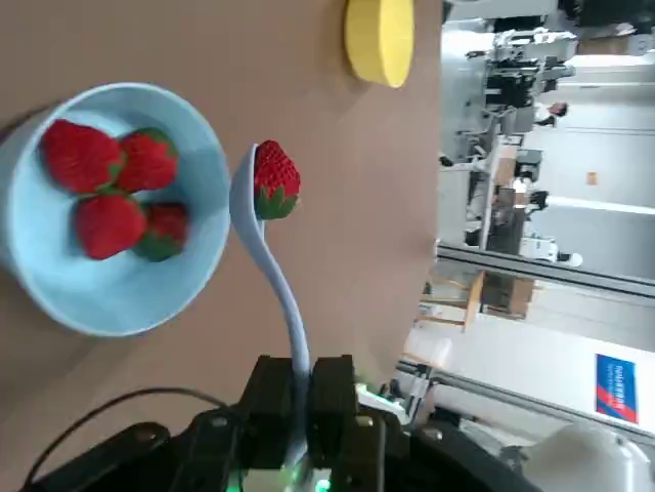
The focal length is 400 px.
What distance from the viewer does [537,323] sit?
4.646 meters

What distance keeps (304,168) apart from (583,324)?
5.158 meters

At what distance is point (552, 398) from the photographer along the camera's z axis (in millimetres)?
3448

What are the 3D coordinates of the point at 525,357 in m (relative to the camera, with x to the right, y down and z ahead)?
(1.866, 1.025, 3.768)

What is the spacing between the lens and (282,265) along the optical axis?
404 mm

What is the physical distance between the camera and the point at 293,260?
41.9 cm

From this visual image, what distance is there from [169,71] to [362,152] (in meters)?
0.324

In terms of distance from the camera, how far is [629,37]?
6.097 feet

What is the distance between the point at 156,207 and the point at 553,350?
4.292m

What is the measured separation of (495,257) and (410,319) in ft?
0.970

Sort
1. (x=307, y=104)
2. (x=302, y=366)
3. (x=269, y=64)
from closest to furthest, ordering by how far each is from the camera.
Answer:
(x=302, y=366) < (x=269, y=64) < (x=307, y=104)

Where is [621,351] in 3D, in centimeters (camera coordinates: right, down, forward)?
(268.0, 92.9, 361.0)

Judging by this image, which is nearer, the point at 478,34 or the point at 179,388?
the point at 179,388

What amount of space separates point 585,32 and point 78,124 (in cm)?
243.9

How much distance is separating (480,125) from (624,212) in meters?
2.403

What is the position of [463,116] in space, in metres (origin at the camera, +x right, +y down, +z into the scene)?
(1.845, -1.864, 5.494)

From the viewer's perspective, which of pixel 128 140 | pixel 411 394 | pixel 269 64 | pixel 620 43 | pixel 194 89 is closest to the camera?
pixel 128 140

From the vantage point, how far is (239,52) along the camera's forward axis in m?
0.295

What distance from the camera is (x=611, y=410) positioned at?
3274 mm

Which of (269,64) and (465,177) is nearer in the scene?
(269,64)

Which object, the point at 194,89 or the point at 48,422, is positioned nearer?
the point at 48,422

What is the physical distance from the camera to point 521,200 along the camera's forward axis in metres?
2.819

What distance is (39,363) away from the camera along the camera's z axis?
0.203 m
